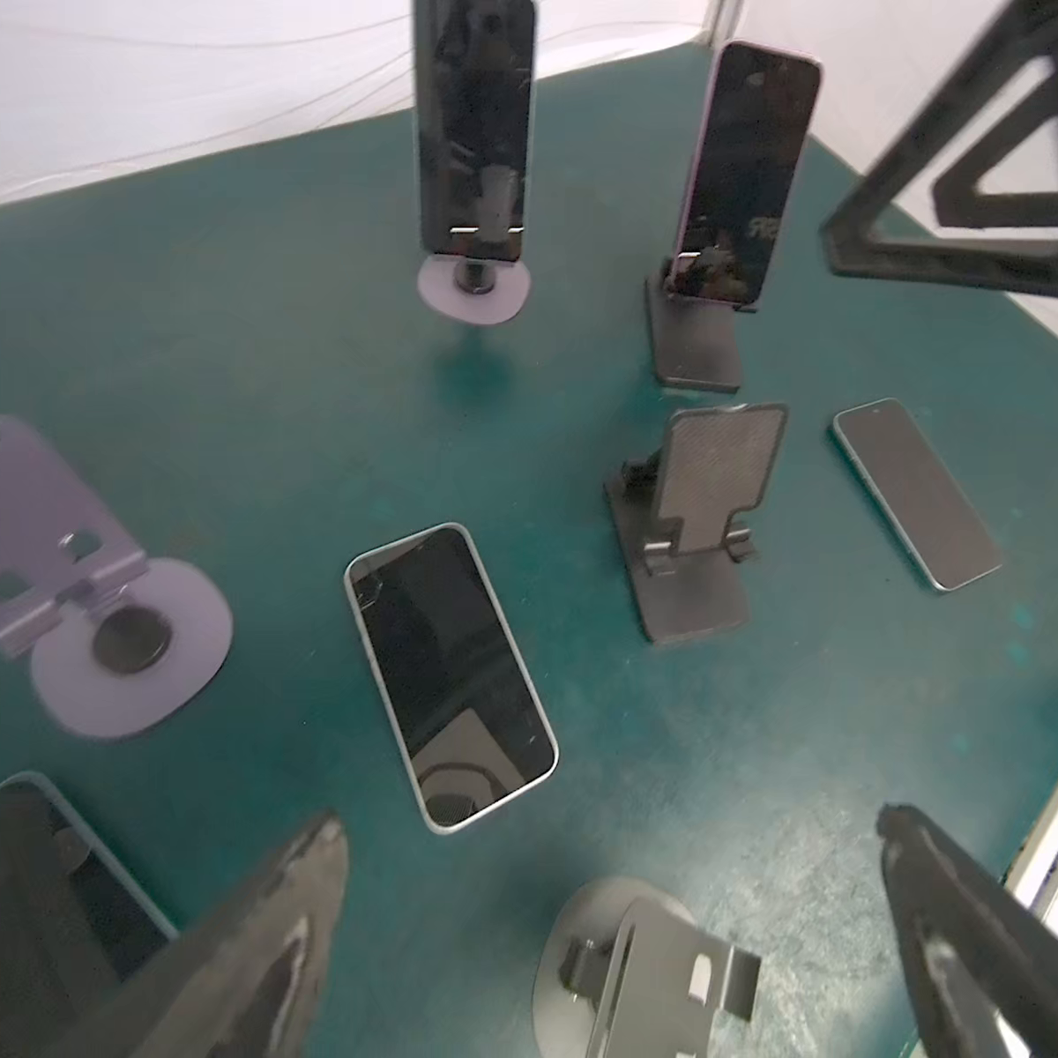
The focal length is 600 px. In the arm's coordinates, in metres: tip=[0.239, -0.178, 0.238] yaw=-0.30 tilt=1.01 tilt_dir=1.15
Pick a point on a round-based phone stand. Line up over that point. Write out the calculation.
Round-based phone stand: at (119, 670)
Going straight down, the gripper lands at: (515, 876)
Gap right in the image ≈ -0.202 m
Gap up in the image ≈ 0.083 m
Image right, in the arm's axes = (cos(yaw), sin(yaw)) = (cos(-0.30), sin(-0.30)) = (0.955, -0.296)
Image up, in the arm's axes = (-sin(yaw), cos(yaw)) = (0.296, 0.955)
Move = gap right × image right + gap up × image up = -0.202 × (0.955, -0.296) + 0.083 × (0.296, 0.955) = (-0.168, 0.139) m
New position = tip + move = (0.239, -0.178) + (-0.168, 0.139) = (0.071, -0.039) m
Distance to move = √((-0.168)² + 0.139²) = 0.218 m
Already lined up (within 0.02 m)? 0.218 ≥ 0.02, so no
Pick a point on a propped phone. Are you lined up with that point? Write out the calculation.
Propped phone: at (765, 82)
Going straight down, the gripper lands at: (515, 876)
Gap right in the image ≈ 0.114 m
Gap up in the image ≈ 0.397 m
Image right, in the arm's axes = (cos(yaw), sin(yaw)) = (cos(-0.30), sin(-0.30)) = (0.955, -0.296)
Image up, in the arm's axes = (-sin(yaw), cos(yaw)) = (0.296, 0.955)
Move = gap right × image right + gap up × image up = 0.114 × (0.955, -0.296) + 0.397 × (0.296, 0.955) = (0.226, 0.345) m
New position = tip + move = (0.239, -0.178) + (0.226, 0.345) = (0.465, 0.167) m
Distance to move = √(0.226² + 0.345²) = 0.412 m
Lined up (within 0.02 m)? 0.412 ≥ 0.02, so no
